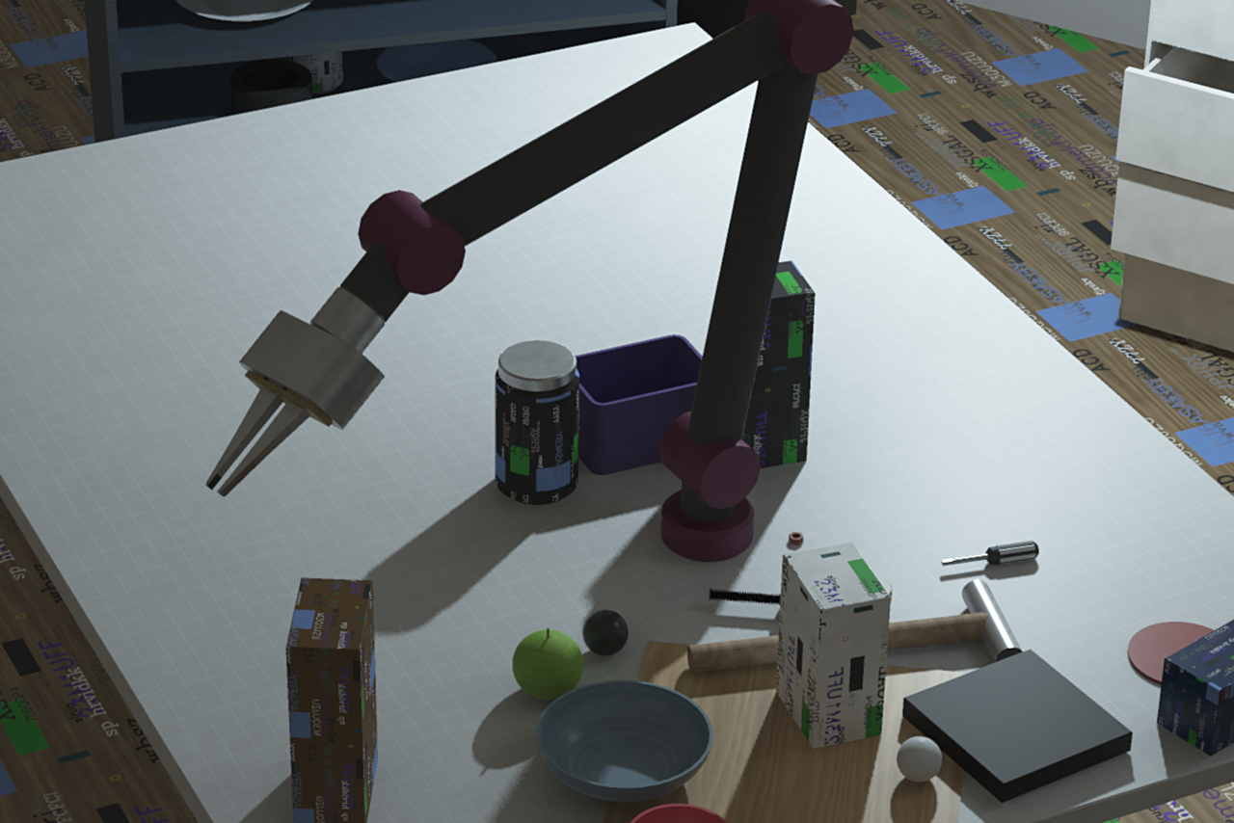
Along the viewing direction, how far away is the screwdriver at pixel <1002, 554>?
Answer:
approx. 3.38 metres
Would you say the ball at pixel <919, 758> sits under 5.5 metres away from the camera? Yes or no?
Answer:
yes
What is the depth value of the point at <828, 42>?
Answer:
approx. 3.16 metres
I'd like the distance from the camera to the bowl at pixel <624, 739>.
Answer:
approx. 3.14 metres
Let me know the depth of the point at <311, 307>.
Answer:
approx. 3.79 metres
Where along the depth axis is the bin at pixel <632, 400>, counting from the camera?
Answer:
approx. 3.48 metres
Estimate the distance between the camera and the point at <910, 777>.
Answer:
approx. 3.09 metres
Tell me how far into the scene the point at <1040, 748> sits, measured from the camera.
Answer:
approx. 3.11 metres
